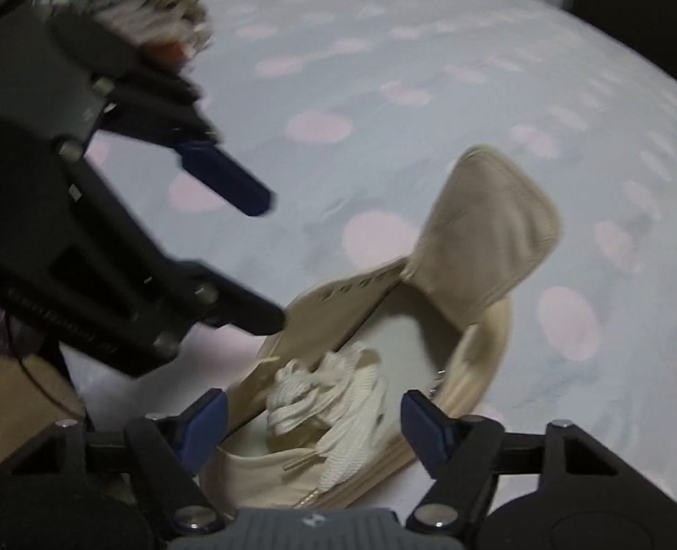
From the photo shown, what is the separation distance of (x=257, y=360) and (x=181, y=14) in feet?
1.862

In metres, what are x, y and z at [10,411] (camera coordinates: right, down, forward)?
(-0.758, 0.305, 0.694)

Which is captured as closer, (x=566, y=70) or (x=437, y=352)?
(x=437, y=352)

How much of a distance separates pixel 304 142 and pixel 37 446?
41.6 cm

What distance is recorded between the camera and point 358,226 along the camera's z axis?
366 mm

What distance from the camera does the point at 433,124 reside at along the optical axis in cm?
48.1

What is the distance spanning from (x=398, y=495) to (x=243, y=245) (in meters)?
0.234

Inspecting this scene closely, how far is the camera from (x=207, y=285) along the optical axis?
0.441 feet

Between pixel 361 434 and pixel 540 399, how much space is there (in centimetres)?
17.1

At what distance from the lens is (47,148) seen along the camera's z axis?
9.3 centimetres

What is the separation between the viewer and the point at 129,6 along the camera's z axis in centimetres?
43.0

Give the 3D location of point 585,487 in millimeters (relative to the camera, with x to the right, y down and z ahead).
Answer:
(47, 38, 59)

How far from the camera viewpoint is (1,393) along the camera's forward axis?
714mm

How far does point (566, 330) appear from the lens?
316mm

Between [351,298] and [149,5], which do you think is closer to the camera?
[351,298]

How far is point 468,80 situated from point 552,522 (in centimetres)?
65.4

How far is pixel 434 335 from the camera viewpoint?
0.911 feet

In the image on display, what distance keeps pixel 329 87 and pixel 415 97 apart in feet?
0.383

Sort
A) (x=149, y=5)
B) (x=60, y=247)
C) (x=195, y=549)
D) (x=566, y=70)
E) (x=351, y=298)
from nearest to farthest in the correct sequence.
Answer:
(x=195, y=549), (x=60, y=247), (x=351, y=298), (x=149, y=5), (x=566, y=70)

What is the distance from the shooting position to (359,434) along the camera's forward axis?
7.34 inches

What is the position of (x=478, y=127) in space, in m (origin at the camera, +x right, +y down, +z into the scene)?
(0.182, -0.191, 0.489)

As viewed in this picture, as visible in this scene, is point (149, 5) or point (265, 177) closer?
point (265, 177)

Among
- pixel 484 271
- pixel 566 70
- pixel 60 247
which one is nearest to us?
pixel 60 247
